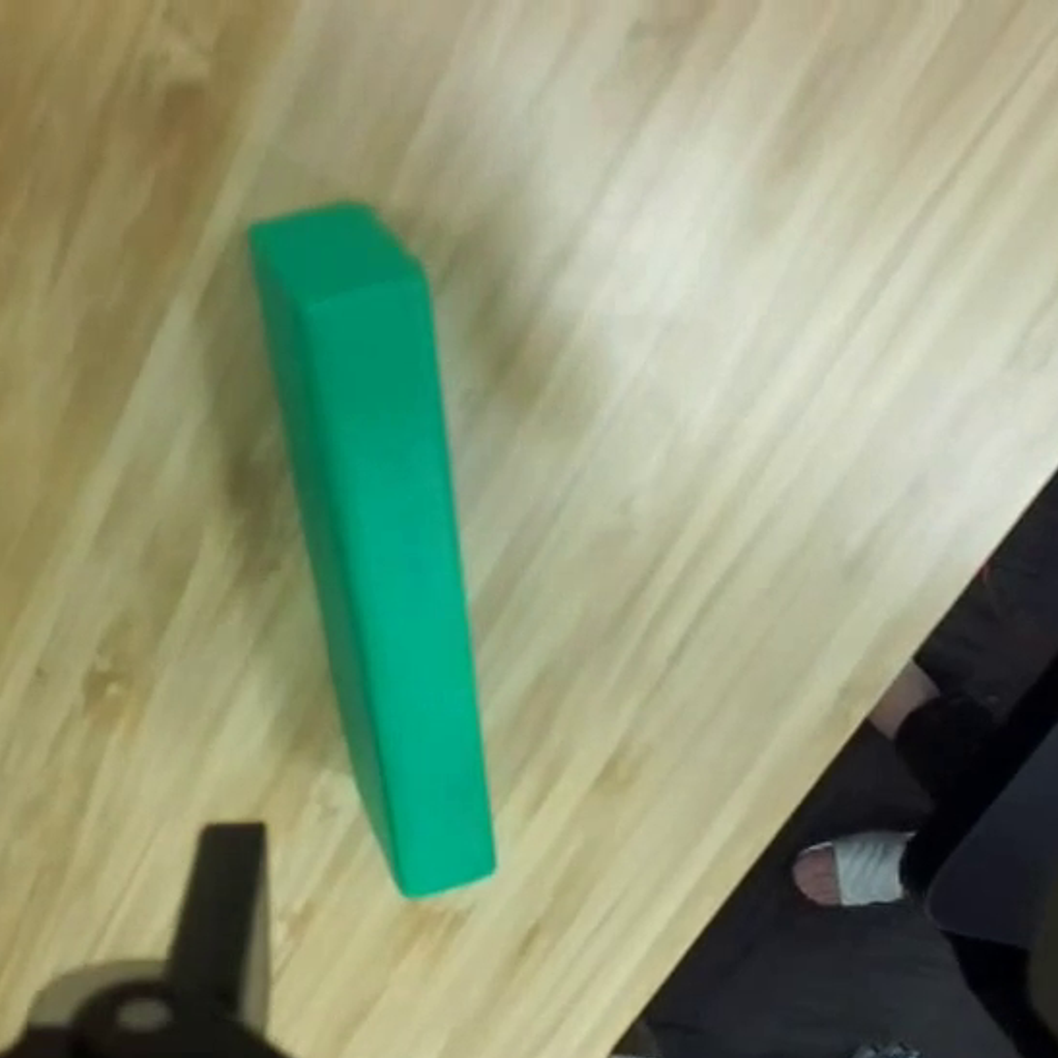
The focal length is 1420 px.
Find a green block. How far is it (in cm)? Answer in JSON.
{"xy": [333, 267], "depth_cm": 15.2}
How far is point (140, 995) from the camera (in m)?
0.117
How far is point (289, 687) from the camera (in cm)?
20.8
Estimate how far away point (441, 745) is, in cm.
18.3
